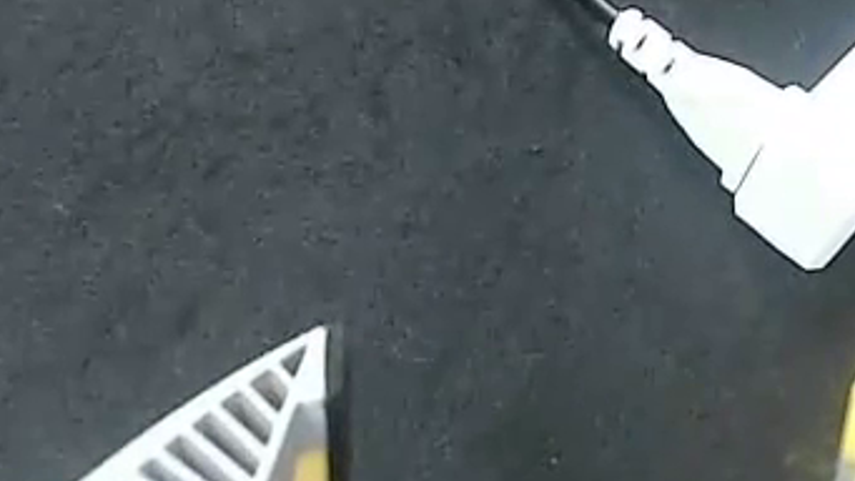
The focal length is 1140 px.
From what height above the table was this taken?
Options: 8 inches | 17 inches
8 inches
